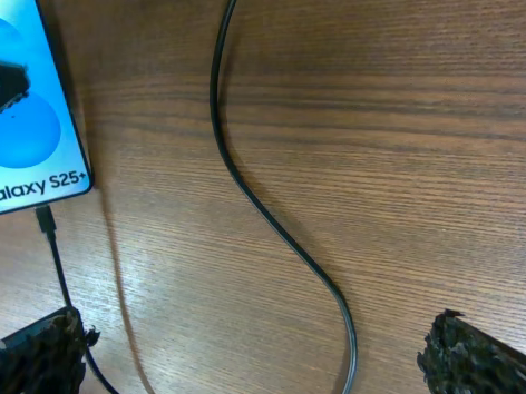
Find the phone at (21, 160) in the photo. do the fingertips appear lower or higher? In the photo, the fingertips appear lower than the phone at (21, 160).
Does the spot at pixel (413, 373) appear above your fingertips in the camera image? No.
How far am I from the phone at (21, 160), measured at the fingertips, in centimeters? 23.5 cm in a straight line.
